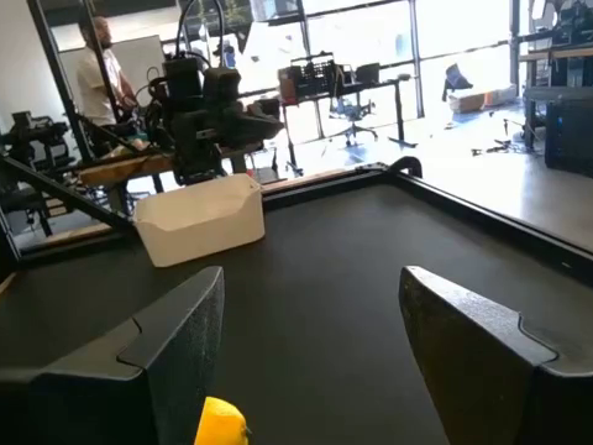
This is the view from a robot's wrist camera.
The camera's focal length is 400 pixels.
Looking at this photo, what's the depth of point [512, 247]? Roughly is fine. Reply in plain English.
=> It's 0.5 meters away.
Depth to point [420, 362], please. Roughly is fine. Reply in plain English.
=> Close to 0.1 meters.
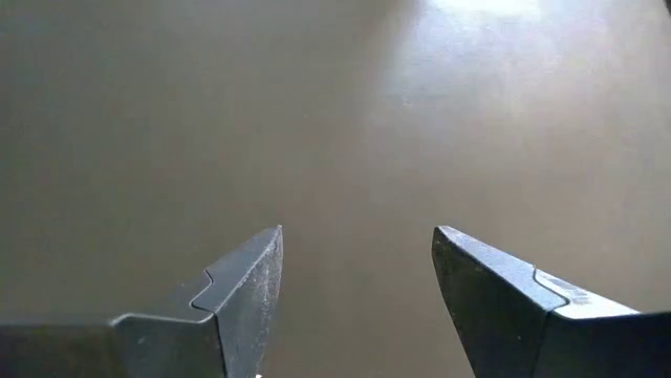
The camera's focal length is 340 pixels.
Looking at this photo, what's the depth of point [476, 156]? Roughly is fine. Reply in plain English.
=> It's 0.3 meters away.
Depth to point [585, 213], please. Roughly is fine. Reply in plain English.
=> Close to 0.3 meters.
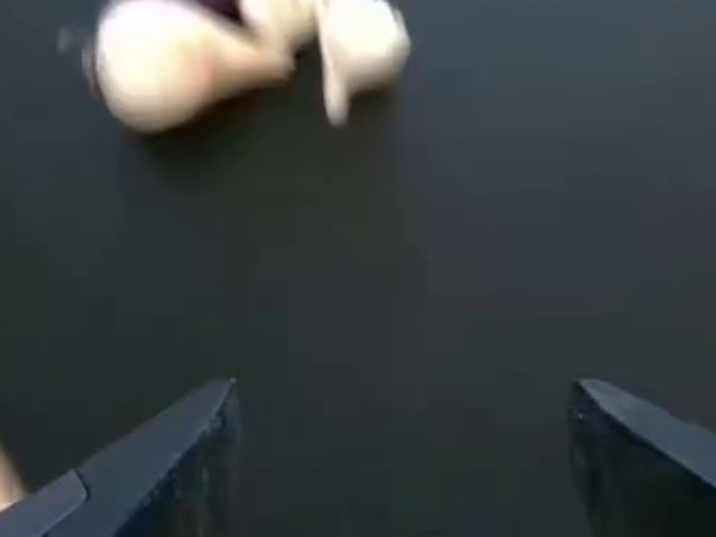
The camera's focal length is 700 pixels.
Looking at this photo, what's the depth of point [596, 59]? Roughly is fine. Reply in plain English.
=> It's 0.3 meters away.
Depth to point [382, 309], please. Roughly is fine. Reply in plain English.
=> Close to 0.3 meters.
